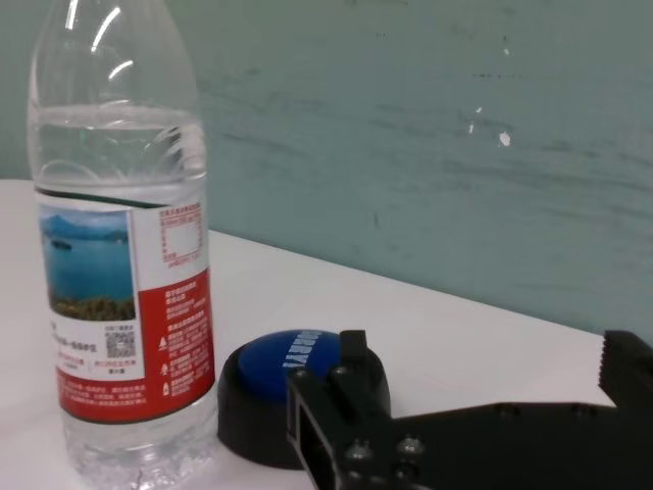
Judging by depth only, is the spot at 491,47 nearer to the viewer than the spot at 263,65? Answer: Yes
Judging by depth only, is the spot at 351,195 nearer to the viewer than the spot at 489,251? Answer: No
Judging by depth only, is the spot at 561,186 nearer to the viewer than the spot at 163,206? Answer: No
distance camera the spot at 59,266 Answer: Approx. 225 millimeters
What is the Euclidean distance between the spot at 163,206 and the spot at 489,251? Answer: Approx. 296 millimeters
